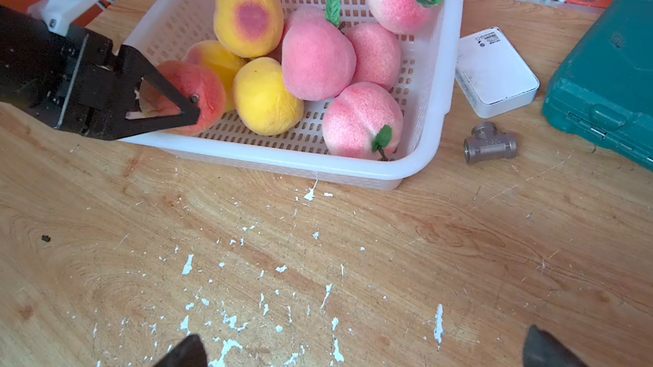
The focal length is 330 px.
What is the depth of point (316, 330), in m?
0.290
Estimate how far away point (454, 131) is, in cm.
37.0
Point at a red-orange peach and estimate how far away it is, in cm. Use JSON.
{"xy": [207, 90], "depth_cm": 31.4}
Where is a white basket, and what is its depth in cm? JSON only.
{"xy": [447, 80], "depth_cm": 27.6}
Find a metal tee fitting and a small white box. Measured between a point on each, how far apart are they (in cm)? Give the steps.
Metal tee fitting: at (489, 141), depth ≈ 33.0 cm
Small white box: at (496, 73), depth ≈ 37.3 cm
Offset in the image plane ≈ 7.8 cm
Depth offset = 37.3 − 33.0 = 4.3 cm
Total distance = √(offset in the image plane² + depth offset²) = √(7.8² + 4.3²) = 8.9 cm
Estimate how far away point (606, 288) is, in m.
0.274
